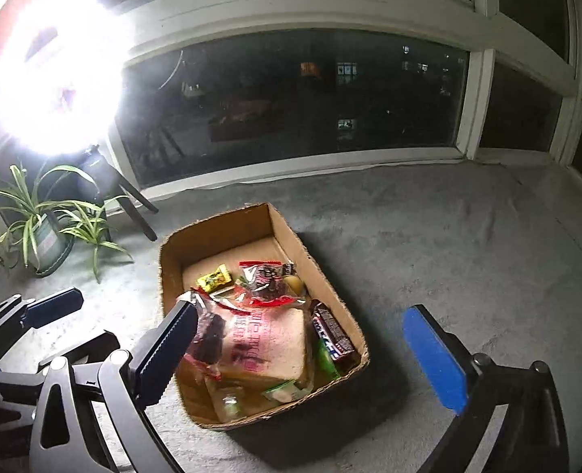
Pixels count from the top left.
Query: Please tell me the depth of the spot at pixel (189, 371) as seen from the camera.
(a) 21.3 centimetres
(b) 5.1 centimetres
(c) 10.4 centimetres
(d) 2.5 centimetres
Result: (a) 21.3 centimetres
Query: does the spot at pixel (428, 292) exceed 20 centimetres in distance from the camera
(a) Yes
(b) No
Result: (a) Yes
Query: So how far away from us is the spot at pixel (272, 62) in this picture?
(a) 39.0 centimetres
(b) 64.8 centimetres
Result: (a) 39.0 centimetres
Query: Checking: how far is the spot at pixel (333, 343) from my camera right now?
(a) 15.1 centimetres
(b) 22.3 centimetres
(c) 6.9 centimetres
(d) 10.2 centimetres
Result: (b) 22.3 centimetres
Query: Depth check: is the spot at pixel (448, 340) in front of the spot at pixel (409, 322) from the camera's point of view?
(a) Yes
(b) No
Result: (a) Yes
